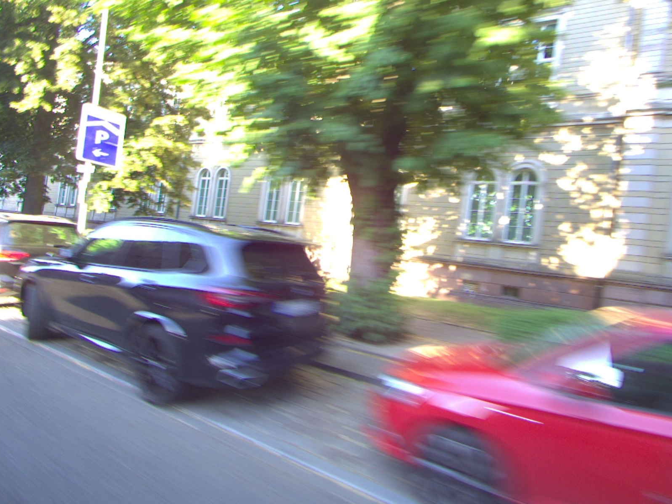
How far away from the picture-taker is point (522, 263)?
17.5 metres

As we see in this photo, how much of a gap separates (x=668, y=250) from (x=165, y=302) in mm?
17175

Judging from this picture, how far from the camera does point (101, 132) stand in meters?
11.9

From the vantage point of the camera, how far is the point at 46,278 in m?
5.51

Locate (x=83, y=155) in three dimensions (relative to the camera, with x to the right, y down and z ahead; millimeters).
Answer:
(-6889, -2539, 11658)

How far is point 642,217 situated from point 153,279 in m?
17.0

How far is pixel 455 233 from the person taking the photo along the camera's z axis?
19218 mm

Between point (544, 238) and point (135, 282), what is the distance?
16839 mm

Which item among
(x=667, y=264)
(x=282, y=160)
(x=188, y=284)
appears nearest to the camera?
(x=188, y=284)

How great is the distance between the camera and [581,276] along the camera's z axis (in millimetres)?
16106

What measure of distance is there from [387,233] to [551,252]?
12.4m

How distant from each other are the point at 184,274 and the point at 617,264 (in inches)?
645

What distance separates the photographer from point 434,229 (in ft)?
64.9

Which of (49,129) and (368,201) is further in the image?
(49,129)

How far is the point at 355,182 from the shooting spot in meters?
7.91

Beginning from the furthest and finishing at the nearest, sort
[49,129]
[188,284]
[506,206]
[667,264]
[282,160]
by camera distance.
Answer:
1. [506,206]
2. [49,129]
3. [667,264]
4. [282,160]
5. [188,284]

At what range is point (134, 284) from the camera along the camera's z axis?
426cm

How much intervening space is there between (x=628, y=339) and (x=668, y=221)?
16021 mm

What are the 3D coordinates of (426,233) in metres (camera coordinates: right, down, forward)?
(4.37, -0.87, 19.96)

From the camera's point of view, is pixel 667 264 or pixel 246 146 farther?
pixel 667 264

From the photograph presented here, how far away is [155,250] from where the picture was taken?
4.38 m

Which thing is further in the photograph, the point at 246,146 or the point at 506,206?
the point at 506,206

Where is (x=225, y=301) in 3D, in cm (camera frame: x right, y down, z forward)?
(-98, 42, 371)
